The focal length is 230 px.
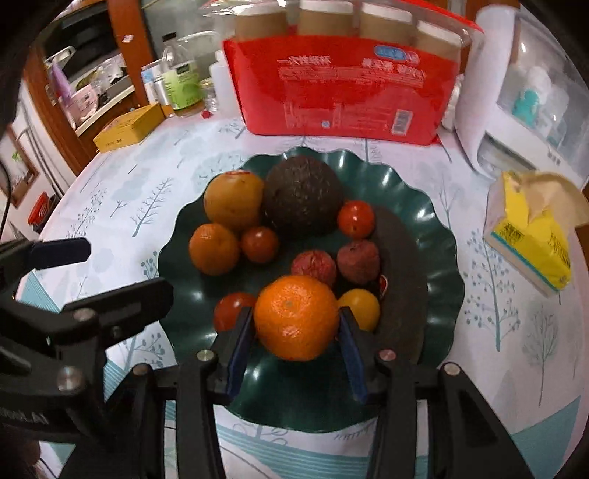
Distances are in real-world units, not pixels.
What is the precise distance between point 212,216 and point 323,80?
0.191 m

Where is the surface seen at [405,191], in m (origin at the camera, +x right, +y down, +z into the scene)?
(0.104, -0.059, 0.188)

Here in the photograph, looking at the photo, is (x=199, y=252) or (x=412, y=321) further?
(x=199, y=252)

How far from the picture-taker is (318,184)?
14.7 cm

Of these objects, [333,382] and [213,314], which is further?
[213,314]

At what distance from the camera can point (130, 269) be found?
7.45 inches

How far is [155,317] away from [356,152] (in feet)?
0.889

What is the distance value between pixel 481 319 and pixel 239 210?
226 mm

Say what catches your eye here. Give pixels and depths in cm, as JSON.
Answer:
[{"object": "yellow-orange fruit", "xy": [232, 200], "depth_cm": 15.6}, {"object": "dark green scalloped plate", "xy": [440, 254], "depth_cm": 15.6}, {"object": "small mandarin", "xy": [213, 248], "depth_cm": 15.3}, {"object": "bright mandarin", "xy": [296, 317], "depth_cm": 10.0}, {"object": "avocado", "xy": [302, 195], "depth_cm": 14.6}]

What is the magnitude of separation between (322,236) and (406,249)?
0.215 feet

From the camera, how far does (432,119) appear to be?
219 mm

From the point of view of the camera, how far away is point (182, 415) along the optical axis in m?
0.047

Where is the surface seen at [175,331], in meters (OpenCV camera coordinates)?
(-0.084, 0.055, 0.136)

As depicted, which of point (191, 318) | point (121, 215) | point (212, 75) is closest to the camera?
point (191, 318)

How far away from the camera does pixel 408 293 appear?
0.127 meters

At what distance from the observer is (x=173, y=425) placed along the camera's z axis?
0.385ft

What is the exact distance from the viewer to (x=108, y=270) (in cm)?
19.0

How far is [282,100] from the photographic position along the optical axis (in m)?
0.225
